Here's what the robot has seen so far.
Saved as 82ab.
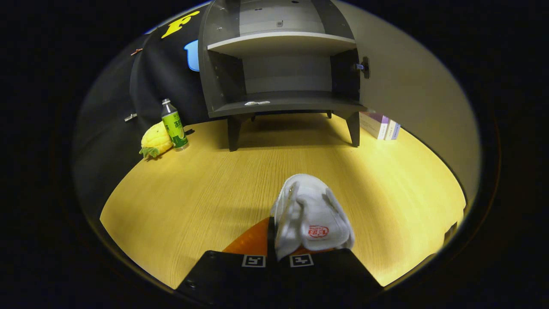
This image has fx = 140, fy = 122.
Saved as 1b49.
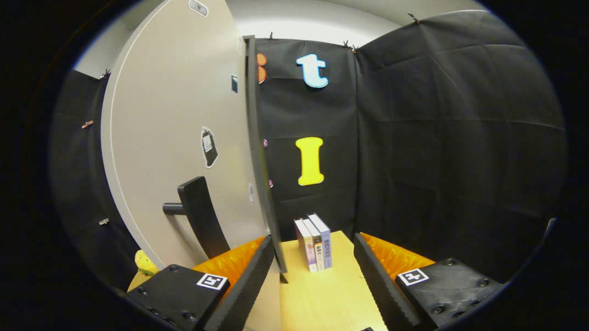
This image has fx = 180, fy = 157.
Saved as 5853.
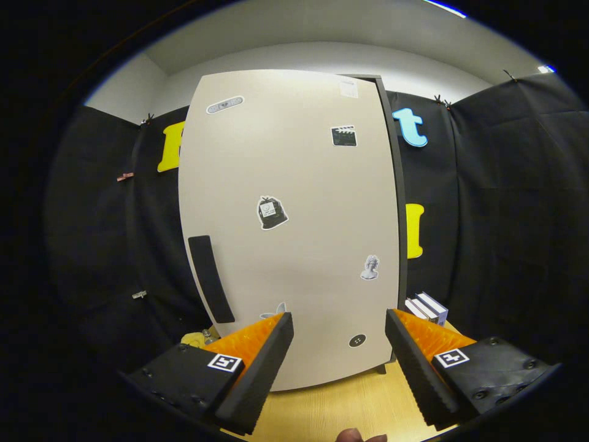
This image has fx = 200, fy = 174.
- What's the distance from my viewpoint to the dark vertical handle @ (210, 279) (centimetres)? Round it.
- The camera is 24 cm from the dark vertical handle @ (210, 279).
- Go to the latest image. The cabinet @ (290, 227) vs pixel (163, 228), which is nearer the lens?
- Pretty sure it's the cabinet @ (290, 227).
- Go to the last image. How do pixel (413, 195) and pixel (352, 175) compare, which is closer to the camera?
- Pixel (352, 175) is closer to the camera.
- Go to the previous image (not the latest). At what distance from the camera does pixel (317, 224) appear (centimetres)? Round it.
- 61 cm, roughly.
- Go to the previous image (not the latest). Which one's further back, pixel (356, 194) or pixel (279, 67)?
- My answer is pixel (356, 194).
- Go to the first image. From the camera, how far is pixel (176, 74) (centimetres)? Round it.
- Looks like 46 cm.
